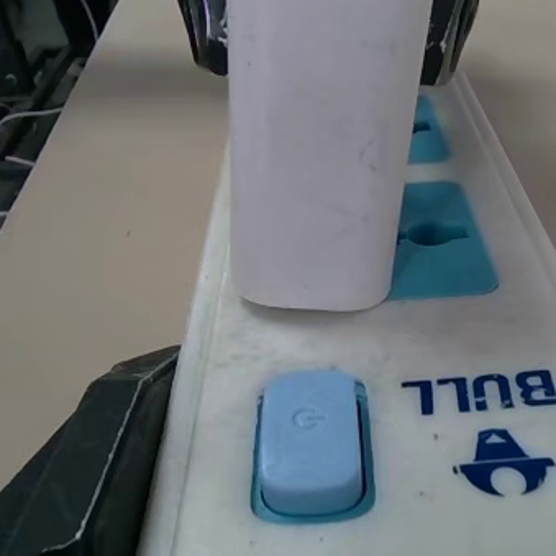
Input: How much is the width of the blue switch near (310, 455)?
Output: 1.1 centimeters
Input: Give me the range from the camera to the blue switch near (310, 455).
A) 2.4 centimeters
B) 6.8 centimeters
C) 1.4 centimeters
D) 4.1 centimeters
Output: B
